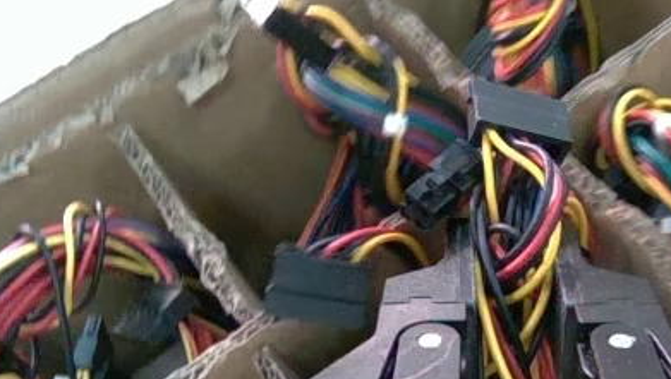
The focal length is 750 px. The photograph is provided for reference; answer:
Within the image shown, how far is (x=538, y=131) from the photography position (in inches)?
6.07

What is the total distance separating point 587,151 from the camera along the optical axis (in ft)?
0.637

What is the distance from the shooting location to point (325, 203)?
285mm

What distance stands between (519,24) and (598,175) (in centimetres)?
4.5

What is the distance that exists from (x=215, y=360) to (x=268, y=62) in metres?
0.113

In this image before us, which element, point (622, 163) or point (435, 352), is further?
point (622, 163)

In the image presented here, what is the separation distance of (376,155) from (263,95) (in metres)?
0.063

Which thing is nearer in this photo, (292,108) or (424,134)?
(424,134)

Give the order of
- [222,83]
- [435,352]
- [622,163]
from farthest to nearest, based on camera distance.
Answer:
[222,83] > [622,163] > [435,352]

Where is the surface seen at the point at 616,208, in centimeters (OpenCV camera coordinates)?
(6.7, 0.4, 17.0)

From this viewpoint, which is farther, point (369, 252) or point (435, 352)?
point (369, 252)

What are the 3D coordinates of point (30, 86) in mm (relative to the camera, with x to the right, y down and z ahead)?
(-88, -29, 238)

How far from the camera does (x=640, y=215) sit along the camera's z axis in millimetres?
169

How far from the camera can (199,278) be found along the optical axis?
214mm

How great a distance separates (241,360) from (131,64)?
10.7 cm

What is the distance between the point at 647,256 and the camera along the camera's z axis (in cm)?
16.1

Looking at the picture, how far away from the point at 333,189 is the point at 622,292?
0.176 meters

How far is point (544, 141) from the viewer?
154 mm

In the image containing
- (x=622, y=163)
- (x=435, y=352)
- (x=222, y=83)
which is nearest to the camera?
(x=435, y=352)

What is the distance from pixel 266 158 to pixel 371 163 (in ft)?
0.214

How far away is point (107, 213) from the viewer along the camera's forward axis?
0.212m

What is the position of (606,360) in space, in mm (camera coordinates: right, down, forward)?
(39, 25, 102)

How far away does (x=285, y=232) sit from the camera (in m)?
0.299
